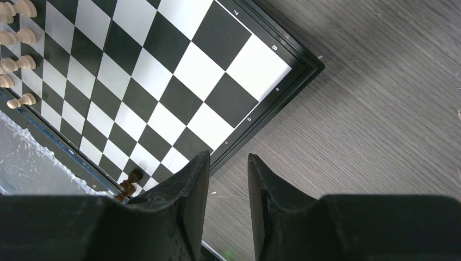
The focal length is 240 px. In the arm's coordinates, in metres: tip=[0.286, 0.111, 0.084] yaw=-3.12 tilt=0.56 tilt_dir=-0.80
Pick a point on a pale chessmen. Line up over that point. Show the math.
Pale chessmen: at (27, 100)
Spot straight below the gripper: (254, 123)
Offset right in the image: about -0.314 m
Offset up in the image: about -0.024 m (measured in the arm's xy plane; from this camera angle, the point appears above the landing spot)
Image right, in the arm's axes = (cos(yaw), sin(yaw)) = (cos(-3.12), sin(-3.12)) = (-1.000, -0.022)
Image up, in the arm's axes = (-sin(yaw), cos(yaw)) = (0.022, -1.000)
Move = offset right * image right + offset up * image up = -0.314 * (-1.000, -0.022) + (-0.024) * (0.022, -1.000) = (0.313, 0.031) m
Target = tip + move = (0.286, 0.111) + (0.313, 0.031) = (0.599, 0.142) m
Distance to move = sqrt(0.313^2 + 0.031^2) = 0.315 m
Lined up before the move (within 0.02 m)? 0.315 >= 0.02, so no
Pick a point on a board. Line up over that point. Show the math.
Board: at (163, 75)
Spot straight below the gripper: (254, 123)
Offset right in the image: about -0.084 m
Offset up in the image: about 0.031 m
Image right, in the arm's axes = (cos(yaw), sin(yaw)) = (cos(-3.12), sin(-3.12)) = (-1.000, -0.022)
Image up, in the arm's axes = (-sin(yaw), cos(yaw)) = (0.022, -1.000)
Move = offset right * image right + offset up * image up = -0.084 * (-1.000, -0.022) + 0.031 * (0.022, -1.000) = (0.085, -0.029) m
Target = tip + move = (0.286, 0.111) + (0.085, -0.029) = (0.371, 0.082) m
Distance to move = sqrt(0.085^2 + (-0.029)^2) = 0.090 m
Lined up before the move (within 0.02 m)? 0.090 >= 0.02, so no
